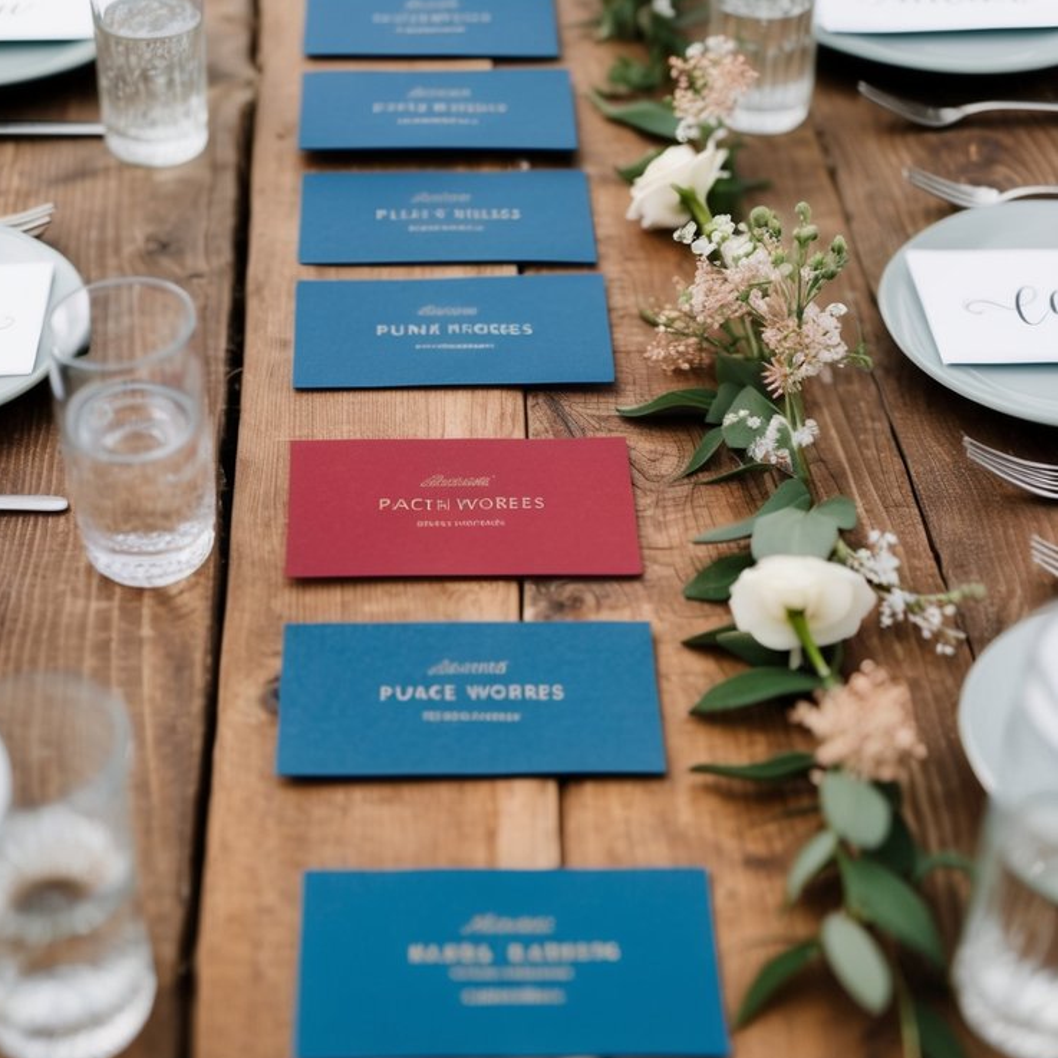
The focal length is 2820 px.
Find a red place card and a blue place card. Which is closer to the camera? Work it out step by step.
Red place card: at (464, 508), depth ~ 128.4 cm
Blue place card: at (507, 965), depth ~ 110.6 cm
Depths: 110.6 < 128.4
Closer: blue place card
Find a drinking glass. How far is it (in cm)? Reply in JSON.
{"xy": [55, 880], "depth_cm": 106.1}
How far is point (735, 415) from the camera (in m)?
1.292
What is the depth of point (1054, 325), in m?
1.353
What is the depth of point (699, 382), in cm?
135.2
